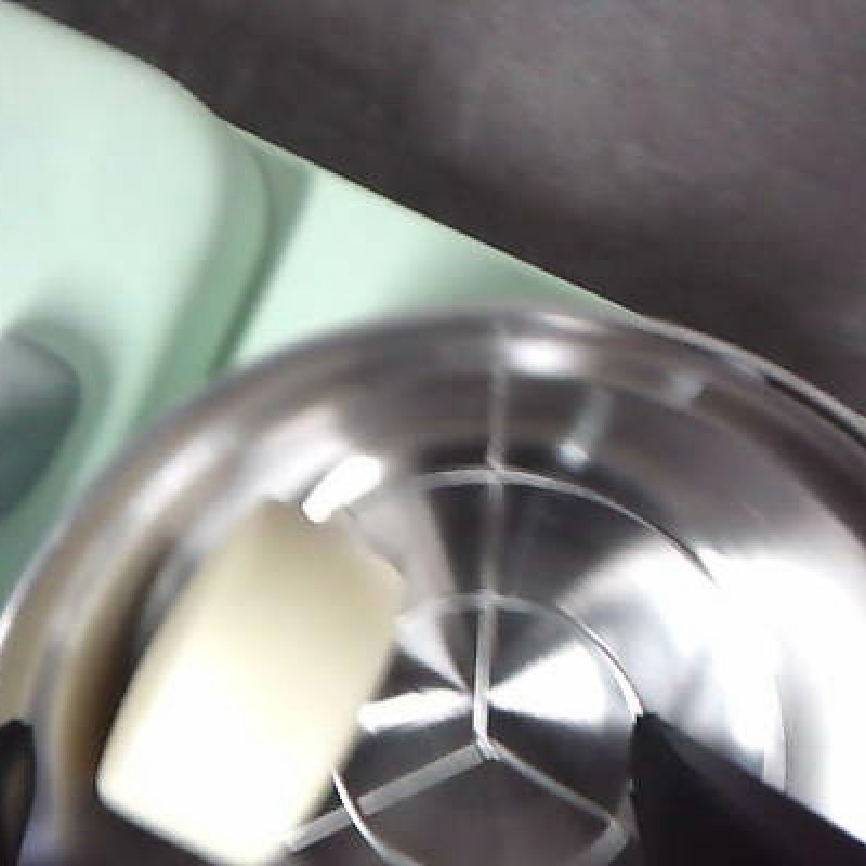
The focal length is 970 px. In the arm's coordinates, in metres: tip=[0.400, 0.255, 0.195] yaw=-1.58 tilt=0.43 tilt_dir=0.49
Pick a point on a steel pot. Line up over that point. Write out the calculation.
Steel pot: pixel (574, 650)
Where the gripper would land: (381, 703)
Error right in the image ≈ 0.032 m
Error up in the image ≈ 0.005 m
Image right, in the arm's axes = (cos(yaw), sin(yaw)) = (cos(-1.58), sin(-1.58)) = (-0.009, -1.000)
Image up, in the arm's axes = (-sin(yaw), cos(yaw)) = (1.000, -0.009)
Move = error right × image right + error up × image up = 0.032 × (-0.009, -1.000) + 0.005 × (1.000, -0.009) = (0.005, -0.032) m
New position = tip + move = (0.400, 0.255) + (0.005, -0.032) = (0.405, 0.223) m
Distance to move = √(0.005² + (-0.032)²) = 0.032 m
Lined up already (within 0.02 m)? 0.032 ≥ 0.02, so no
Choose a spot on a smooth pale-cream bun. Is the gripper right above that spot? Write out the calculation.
Smooth pale-cream bun: pixel (250, 687)
Where the gripper would land: (381, 703)
Error right in the image ≈ -0.019 m
Error up in the image ≈ 0.003 m
Image right, in the arm's axes = (cos(yaw), sin(yaw)) = (cos(-1.58), sin(-1.58)) = (-0.009, -1.000)
Image up, in the arm's axes = (-sin(yaw), cos(yaw)) = (1.000, -0.009)
Move = error right × image right + error up × image up = -0.019 × (-0.009, -1.000) + 0.003 × (1.000, -0.009) = (0.003, 0.019) m
New position = tip + move = (0.400, 0.255) + (0.003, 0.019) = (0.403, 0.274) m
Distance to move = √(0.003² + 0.019²) = 0.019 m
Lined up (within 0.02 m)? 0.019 < 0.02, so yes
